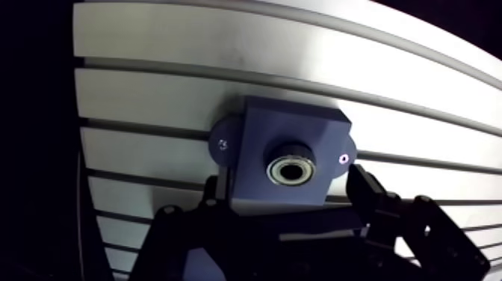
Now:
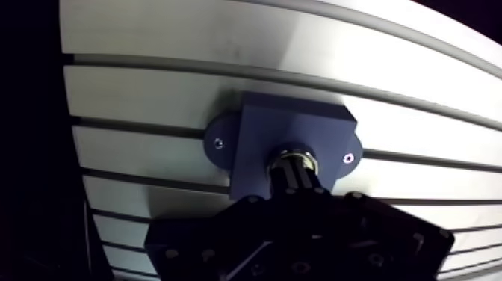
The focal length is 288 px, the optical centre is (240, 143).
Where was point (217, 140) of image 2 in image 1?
[221, 142]
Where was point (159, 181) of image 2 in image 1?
[163, 182]
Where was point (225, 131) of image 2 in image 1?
[229, 133]
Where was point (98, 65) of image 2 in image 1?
[109, 69]
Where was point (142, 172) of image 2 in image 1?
[147, 173]
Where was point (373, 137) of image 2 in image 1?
[366, 139]
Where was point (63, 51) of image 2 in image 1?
[75, 54]
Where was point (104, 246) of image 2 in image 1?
[106, 248]
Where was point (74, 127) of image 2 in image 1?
[82, 128]
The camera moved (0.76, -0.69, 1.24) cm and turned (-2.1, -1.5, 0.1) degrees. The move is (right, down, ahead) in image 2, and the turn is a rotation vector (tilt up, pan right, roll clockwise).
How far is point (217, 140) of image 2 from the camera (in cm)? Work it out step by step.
In image 1: (221, 142)
Lens distortion: small
Corrected for the turn = (221, 142) rotated by (2.1, 1.5, -0.1) degrees = (229, 131)
Parallax in x = 229 - 217 = 12 px
Pixels from centre = 229 - 240 = -11 px
Depth = (focal length · move right - pixels from centre · move ahead) / parallax = (288 · 0.76 - (-11) · 1.24) / 12 = (218.88 - (-13.64)) / 12 = 232.52 / 12 = 19.4 cm
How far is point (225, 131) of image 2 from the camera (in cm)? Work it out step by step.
In image 1: (229, 133)
Lens distortion: small
Corrected for the turn = (229, 133) rotated by (2.1, 1.5, -0.1) degrees = (237, 122)
Parallax in x = 237 - 225 = 12 px
Pixels from centre = 237 - 240 = -3 px
Depth = (focal length · move right - pixels from centre · move ahead) / parallax = (288 · 0.76 - (-3) · 1.24) / 12 = (218.88 - (-3.72)) / 12 = 222.6 / 12 = 18.6 cm
